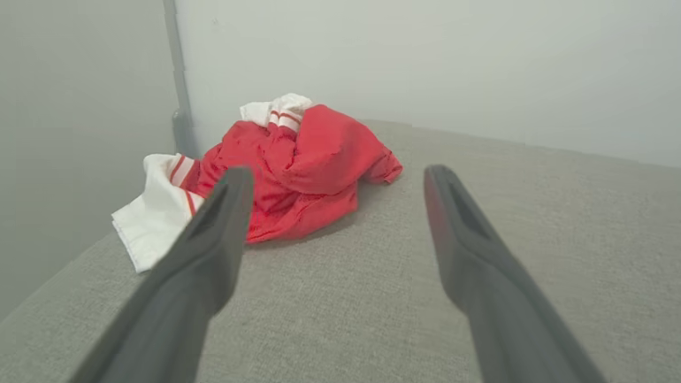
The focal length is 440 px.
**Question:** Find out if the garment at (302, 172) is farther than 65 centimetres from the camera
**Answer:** Nope.

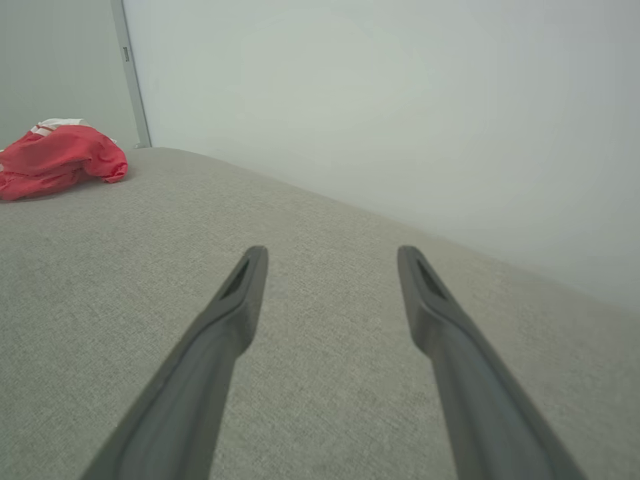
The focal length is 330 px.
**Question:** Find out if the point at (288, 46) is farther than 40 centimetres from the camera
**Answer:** Yep.

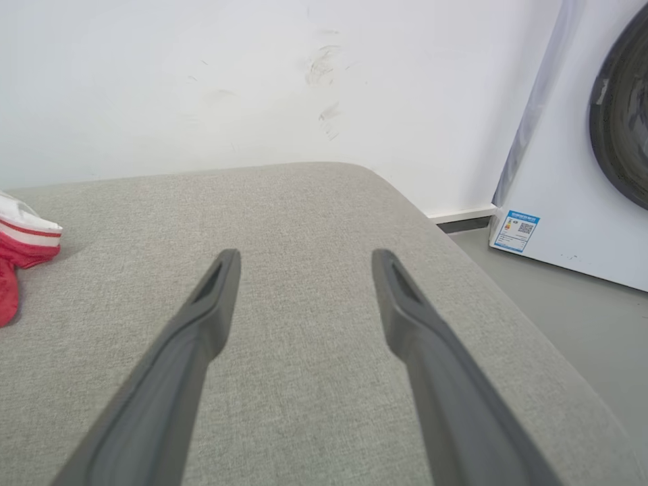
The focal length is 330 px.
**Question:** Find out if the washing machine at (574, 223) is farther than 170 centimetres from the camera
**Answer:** Nope.

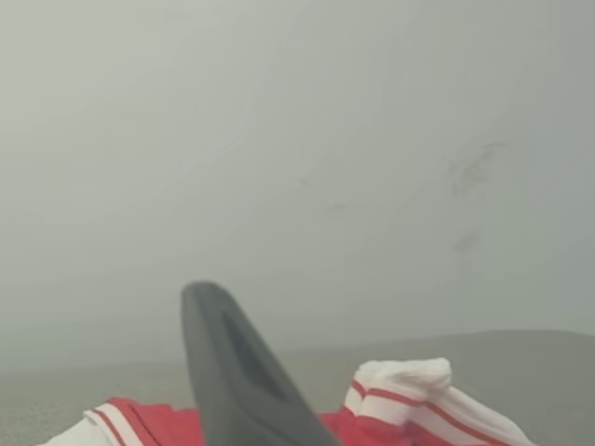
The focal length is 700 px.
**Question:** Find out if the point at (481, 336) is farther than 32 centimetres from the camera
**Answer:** Yep.

